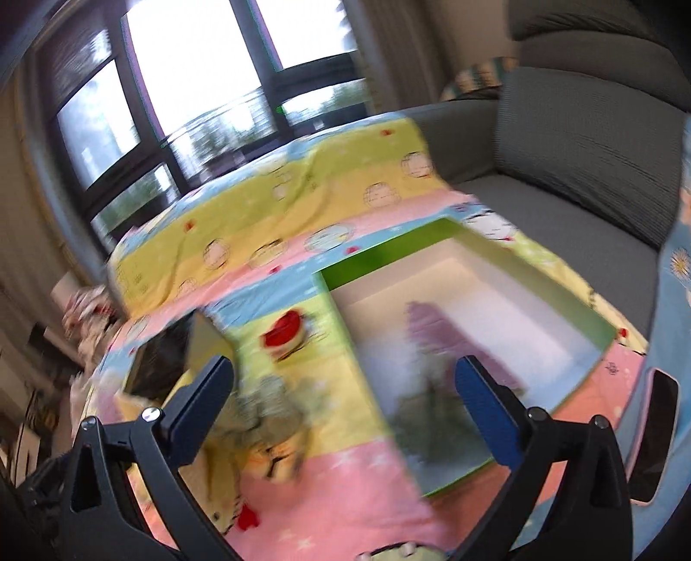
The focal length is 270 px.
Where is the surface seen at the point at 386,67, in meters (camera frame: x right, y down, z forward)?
(0.155, -0.865, 0.796)

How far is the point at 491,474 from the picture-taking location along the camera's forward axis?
142 mm

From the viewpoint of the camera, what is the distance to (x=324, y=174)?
0.577m

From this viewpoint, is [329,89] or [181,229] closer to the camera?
[181,229]

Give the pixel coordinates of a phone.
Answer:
(655, 430)

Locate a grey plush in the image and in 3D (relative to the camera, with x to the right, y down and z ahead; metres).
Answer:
[268, 409], at (-0.066, 0.105, 0.196)

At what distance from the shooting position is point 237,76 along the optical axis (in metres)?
0.879

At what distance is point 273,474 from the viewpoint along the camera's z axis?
0.587 feet

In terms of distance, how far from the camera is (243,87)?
92.6 cm

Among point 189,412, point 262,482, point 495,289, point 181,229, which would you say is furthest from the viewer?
point 181,229

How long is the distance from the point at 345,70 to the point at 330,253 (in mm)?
1057

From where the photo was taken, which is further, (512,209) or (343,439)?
(512,209)

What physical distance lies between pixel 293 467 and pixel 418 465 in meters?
0.105

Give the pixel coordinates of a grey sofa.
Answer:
[582, 142]

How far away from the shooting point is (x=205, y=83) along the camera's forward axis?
84.6cm

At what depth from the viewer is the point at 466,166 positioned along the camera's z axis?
2.036ft

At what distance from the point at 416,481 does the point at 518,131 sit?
28.98 inches

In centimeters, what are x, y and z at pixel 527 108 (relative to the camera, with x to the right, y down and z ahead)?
(45.1, -43.8, 44.3)

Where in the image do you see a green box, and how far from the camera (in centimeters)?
(575,298), 16.7 centimeters

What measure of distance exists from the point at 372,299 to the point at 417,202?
1.015 feet

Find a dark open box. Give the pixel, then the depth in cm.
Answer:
(160, 366), 23.3 cm

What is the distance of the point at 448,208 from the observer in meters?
0.484
